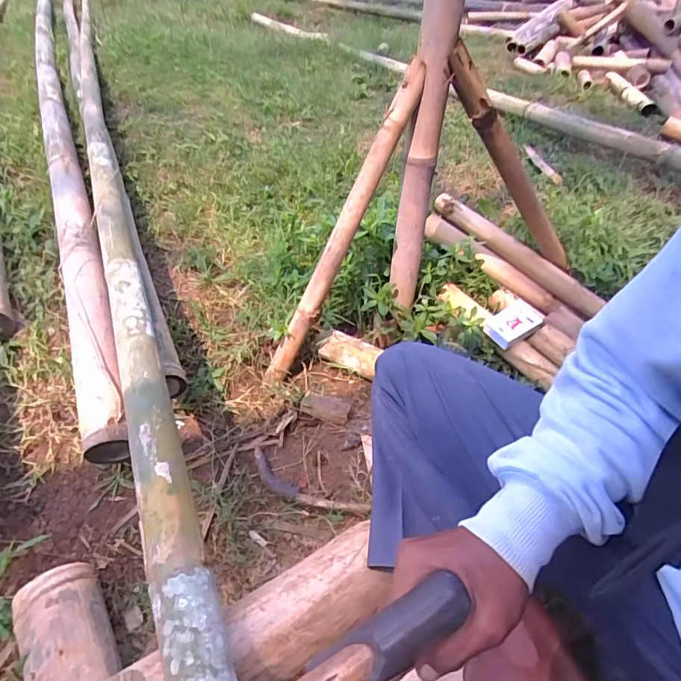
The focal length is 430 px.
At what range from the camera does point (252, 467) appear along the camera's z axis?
728mm

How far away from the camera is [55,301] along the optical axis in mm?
909

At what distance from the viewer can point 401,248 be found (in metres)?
0.830

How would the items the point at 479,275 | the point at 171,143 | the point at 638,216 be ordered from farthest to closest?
the point at 171,143, the point at 638,216, the point at 479,275

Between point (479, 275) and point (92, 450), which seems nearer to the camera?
point (92, 450)

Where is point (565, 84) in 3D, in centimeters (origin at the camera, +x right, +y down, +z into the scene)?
(92.8, -105.8, 176.7)

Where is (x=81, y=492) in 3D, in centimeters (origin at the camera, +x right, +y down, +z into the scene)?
(-40.8, 23.9, 67.4)

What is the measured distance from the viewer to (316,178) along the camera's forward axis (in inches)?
46.66

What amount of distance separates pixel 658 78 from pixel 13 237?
2281 mm

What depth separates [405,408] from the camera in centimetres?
52.1

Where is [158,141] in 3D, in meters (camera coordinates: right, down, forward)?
(-0.578, -0.632, 1.362)

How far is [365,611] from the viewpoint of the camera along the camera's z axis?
0.484 meters

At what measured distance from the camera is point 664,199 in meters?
1.206

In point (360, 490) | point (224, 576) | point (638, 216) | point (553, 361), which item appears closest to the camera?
point (224, 576)

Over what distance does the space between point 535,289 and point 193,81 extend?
1.634m

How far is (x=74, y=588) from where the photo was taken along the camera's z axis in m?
0.521

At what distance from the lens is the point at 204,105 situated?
156.3 cm

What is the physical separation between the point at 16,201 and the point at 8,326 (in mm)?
510

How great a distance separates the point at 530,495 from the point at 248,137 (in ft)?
4.634

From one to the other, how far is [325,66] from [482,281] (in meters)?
1.319

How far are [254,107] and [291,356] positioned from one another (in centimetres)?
117.5

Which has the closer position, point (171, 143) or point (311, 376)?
point (311, 376)
